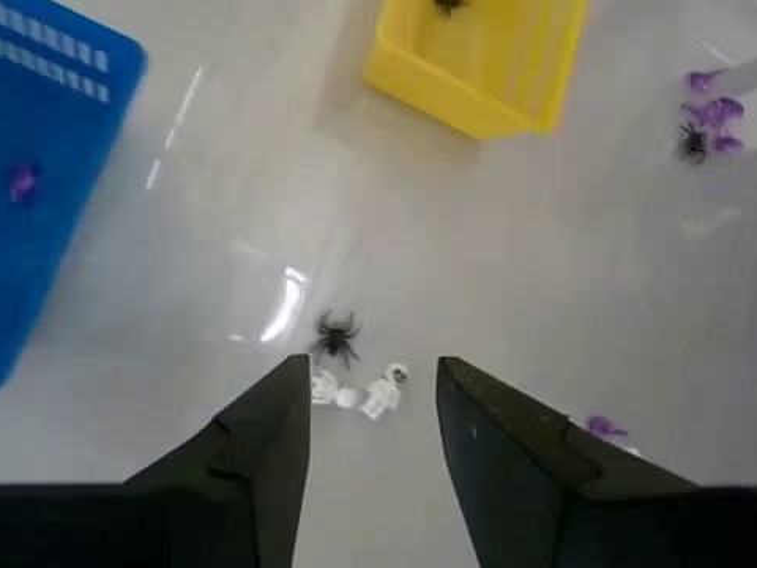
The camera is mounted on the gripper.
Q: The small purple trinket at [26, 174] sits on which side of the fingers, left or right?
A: left
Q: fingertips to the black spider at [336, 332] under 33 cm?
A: yes
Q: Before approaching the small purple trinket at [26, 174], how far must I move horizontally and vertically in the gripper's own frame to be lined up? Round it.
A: left by 6 in, up by 1 in
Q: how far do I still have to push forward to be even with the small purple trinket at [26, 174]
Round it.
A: about 6 in
